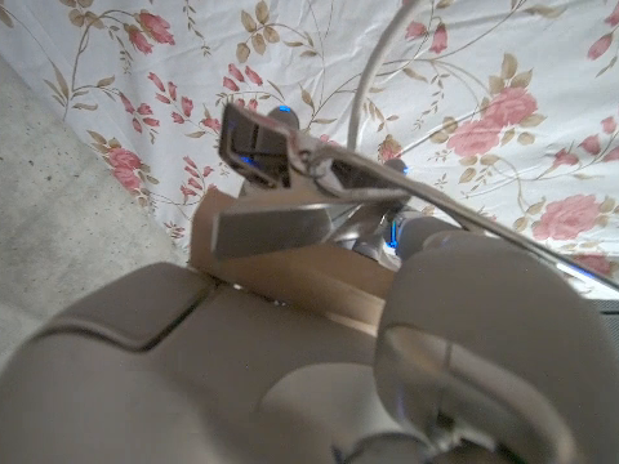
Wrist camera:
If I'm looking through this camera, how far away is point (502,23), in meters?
about 0.293 m
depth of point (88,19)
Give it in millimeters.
about 338 mm
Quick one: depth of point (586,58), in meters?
about 0.301 m
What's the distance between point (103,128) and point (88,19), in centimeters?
about 13.9 cm
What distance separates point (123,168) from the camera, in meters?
about 0.481 m
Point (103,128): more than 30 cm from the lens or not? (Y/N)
Y
